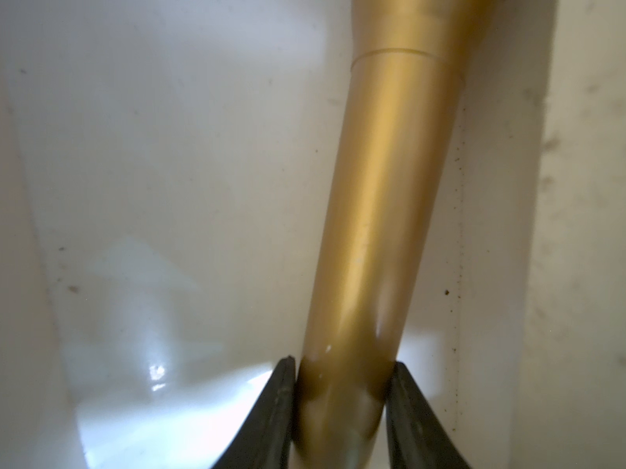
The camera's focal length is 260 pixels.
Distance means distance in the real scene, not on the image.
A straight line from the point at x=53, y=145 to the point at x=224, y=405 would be 0.11 m long.
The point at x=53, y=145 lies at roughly 0.09 m from the camera.
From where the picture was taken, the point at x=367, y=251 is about 0.07 m away.
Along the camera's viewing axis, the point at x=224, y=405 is 0.12 m out.
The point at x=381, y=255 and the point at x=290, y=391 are 0.05 m apart.
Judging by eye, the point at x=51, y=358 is 0.10 m from the camera.
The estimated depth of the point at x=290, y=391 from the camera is 0.08 m.
